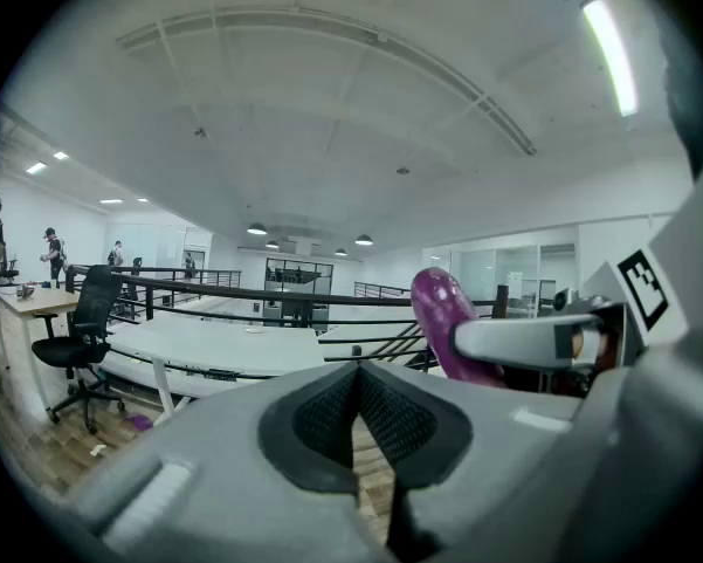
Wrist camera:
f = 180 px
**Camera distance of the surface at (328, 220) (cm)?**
690.1

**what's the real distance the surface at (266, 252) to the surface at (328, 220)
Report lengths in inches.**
142.0

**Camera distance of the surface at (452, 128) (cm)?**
206.8

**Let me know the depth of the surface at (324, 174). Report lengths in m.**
4.052

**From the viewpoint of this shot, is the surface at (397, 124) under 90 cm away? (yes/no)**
no

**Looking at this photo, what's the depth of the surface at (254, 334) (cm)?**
109.5

